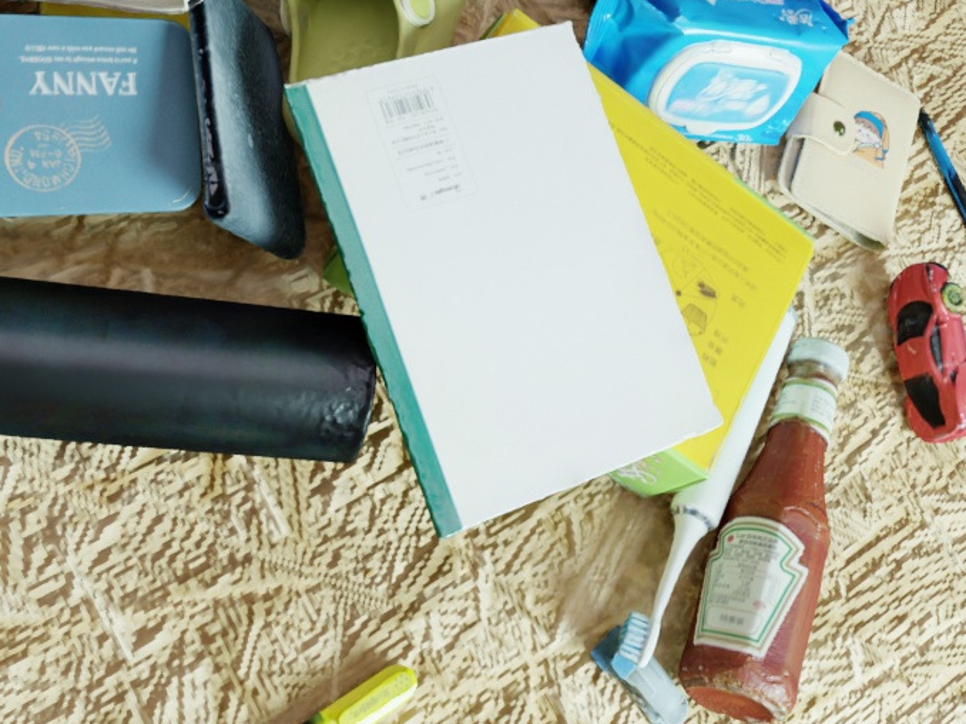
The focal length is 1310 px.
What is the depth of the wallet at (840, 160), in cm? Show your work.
Edge pixels: (899, 85), (817, 218)
True size parallel to the image plane ~ 9.6 cm
Apparent size = sqrt((899 - 817)**2 + (218 - 85)**2) = 156 px
Depth = focal length * true size / apparent size = 1310 * 9.6 / 156 = 80.6 cm
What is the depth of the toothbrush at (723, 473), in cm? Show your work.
Edge pixels: (794, 309), (617, 673)
True size parallel to the image plane ~ 20.9 cm
Apparent size = sqrt((794 - 617)**2 + (673 - 309)**2) = 405 px
Depth = focal length * true size / apparent size = 1310 * 20.9 / 405 = 67.6 cm
